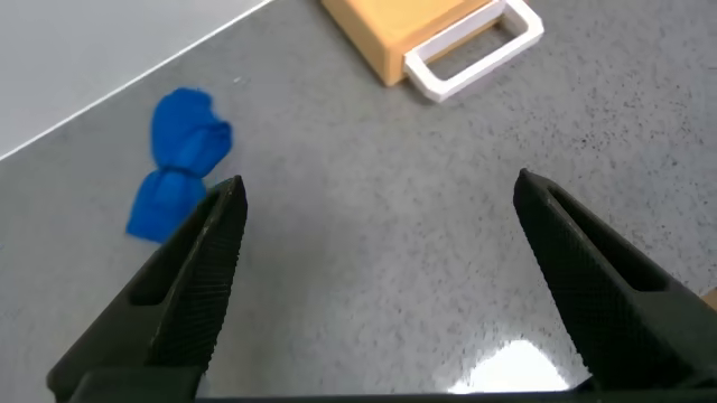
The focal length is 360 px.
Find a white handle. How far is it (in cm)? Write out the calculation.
Pixel: (521, 21)
Endpoints: (458, 21), (489, 71)
Size in pixels = sqrt((489 - 458)^2 + (71 - 21)^2) = 59 px
Actual size ≈ 6.3 cm
Distance = focal length * actual size / size in pixels = 360 * 6.3 / 59 = 38.4 cm
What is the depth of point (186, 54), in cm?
47.2
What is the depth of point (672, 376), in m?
0.06
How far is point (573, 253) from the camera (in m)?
0.09
